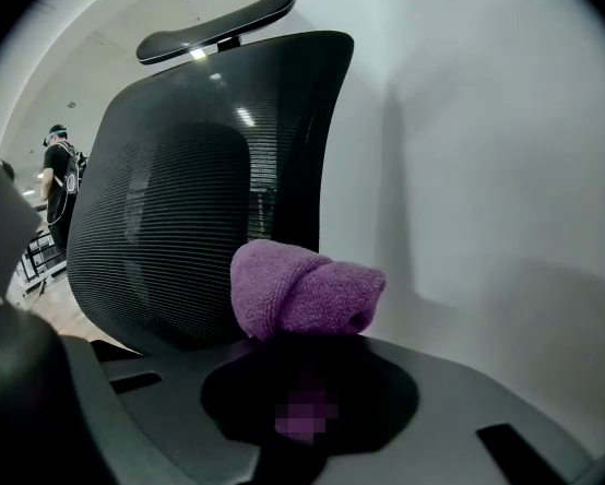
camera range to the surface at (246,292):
8.8 centimetres.
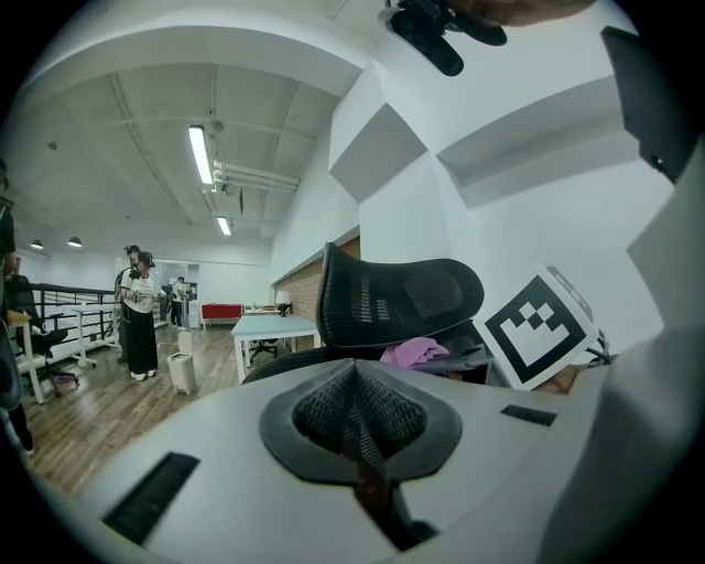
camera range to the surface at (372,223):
70.8 centimetres.
